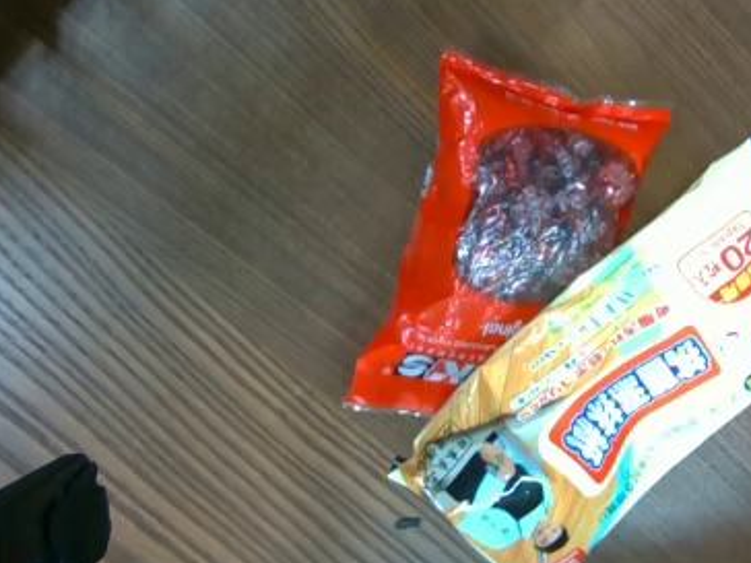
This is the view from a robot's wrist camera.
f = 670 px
Operator: how far is the red candy bag at <543, 157> in front of gripper along the direction its pointing
A) 0.08 m B) 0.13 m C) 0.20 m
Robot: C
Operator: Is the red candy bag at <543, 157> right of the gripper or left of it?
A) right B) left
Robot: A
